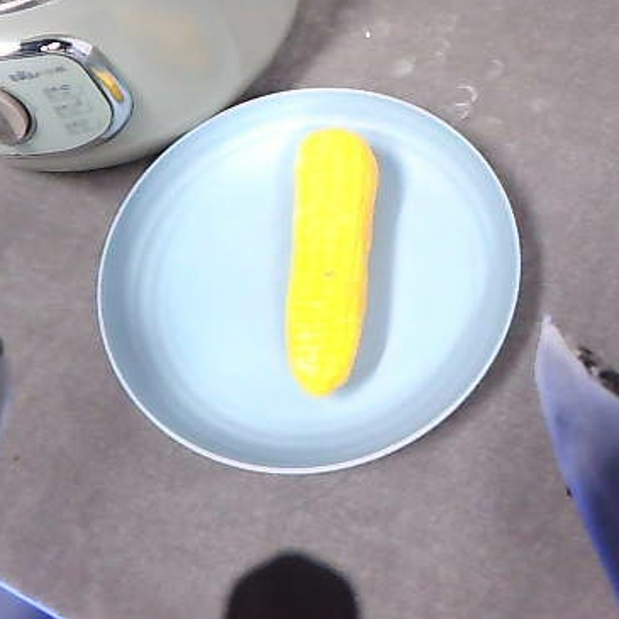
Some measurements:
Query: Is the corn too wide for gripper fingers that max out at 0.07 m?
Options: No | Yes
Result: No
Query: Quick one: in the image, is the plate at pixel (217, 314) right of the corn or left of it?
Options: left | right
Result: left
